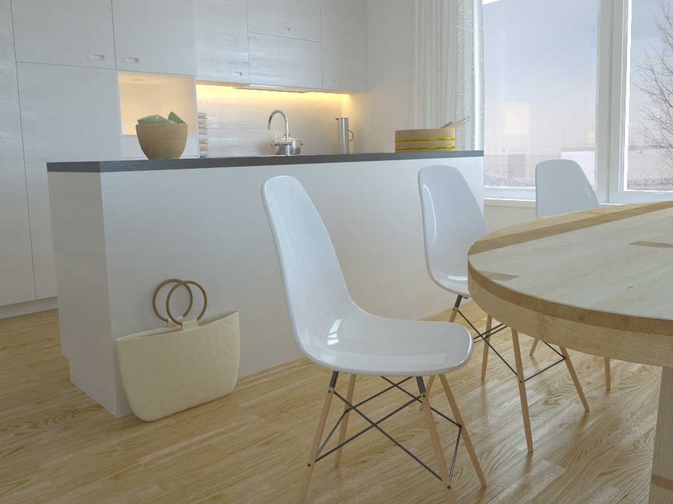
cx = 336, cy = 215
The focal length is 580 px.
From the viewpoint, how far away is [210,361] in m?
2.24

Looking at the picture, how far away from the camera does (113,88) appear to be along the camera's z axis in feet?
12.7

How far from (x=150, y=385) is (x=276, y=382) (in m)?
0.56

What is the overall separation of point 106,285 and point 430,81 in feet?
12.2

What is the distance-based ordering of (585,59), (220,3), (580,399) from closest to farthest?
(580,399) → (585,59) → (220,3)

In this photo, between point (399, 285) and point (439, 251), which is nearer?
point (439, 251)

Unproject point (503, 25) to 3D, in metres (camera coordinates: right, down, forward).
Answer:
(1.35, -1.54, 4.72)

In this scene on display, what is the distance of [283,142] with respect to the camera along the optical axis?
8.73 feet

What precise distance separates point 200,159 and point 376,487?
1.37 m

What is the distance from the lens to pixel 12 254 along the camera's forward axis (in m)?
3.51

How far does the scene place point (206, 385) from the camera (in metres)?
2.24

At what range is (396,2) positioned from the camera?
5386mm

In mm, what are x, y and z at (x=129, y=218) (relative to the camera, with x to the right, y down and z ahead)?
(-762, 11, 2138)

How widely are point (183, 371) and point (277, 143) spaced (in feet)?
3.50

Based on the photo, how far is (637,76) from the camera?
13.1 feet

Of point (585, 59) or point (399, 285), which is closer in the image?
point (399, 285)

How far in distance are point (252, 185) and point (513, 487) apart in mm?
1508

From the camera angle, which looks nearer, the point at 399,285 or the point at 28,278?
the point at 399,285

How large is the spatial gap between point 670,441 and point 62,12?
3820 mm

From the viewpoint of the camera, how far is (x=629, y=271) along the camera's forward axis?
1.06 meters

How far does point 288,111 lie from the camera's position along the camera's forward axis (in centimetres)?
559

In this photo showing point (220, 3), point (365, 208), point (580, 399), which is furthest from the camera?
point (220, 3)

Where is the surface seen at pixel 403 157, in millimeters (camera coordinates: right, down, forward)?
(361, -315, 3150)
